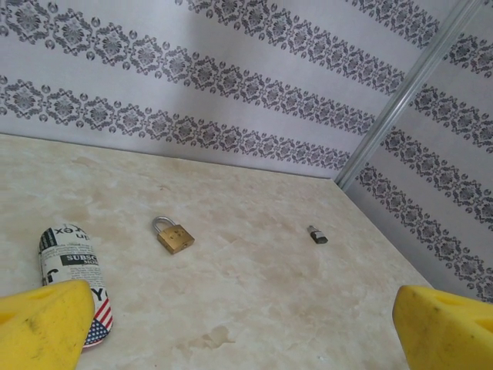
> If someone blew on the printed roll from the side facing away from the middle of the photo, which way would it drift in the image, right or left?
Right
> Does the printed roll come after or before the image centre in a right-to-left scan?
After
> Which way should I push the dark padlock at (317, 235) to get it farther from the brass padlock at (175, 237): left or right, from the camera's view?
Right
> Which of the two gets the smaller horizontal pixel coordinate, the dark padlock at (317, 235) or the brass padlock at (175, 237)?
The brass padlock
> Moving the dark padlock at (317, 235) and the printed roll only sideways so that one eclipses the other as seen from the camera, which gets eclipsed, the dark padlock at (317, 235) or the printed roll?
The dark padlock
